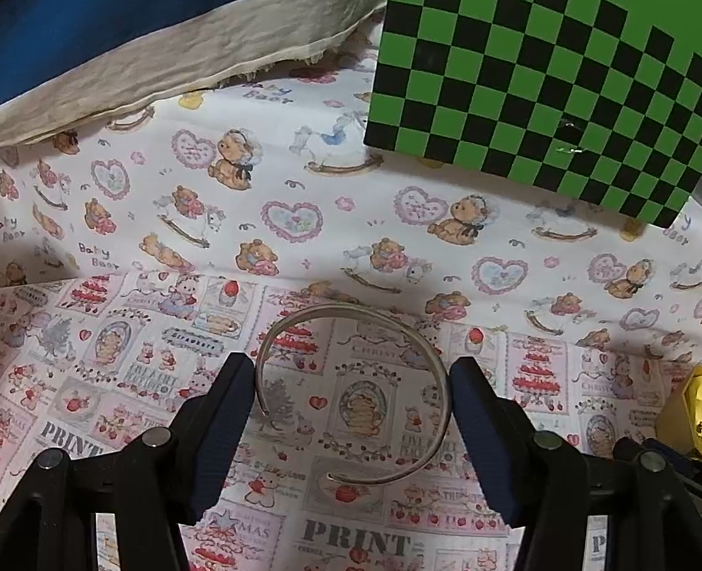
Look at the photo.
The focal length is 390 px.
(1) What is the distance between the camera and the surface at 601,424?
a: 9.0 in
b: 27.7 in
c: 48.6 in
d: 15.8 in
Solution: a
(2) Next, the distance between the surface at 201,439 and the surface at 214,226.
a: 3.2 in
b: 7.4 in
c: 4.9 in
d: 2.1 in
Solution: b
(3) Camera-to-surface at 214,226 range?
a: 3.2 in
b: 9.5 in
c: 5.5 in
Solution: b
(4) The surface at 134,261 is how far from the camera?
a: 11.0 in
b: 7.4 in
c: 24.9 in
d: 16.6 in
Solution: a
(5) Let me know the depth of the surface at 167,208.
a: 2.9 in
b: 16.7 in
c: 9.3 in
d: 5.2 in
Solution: c
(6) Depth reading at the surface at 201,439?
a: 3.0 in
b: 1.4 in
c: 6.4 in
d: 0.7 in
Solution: a
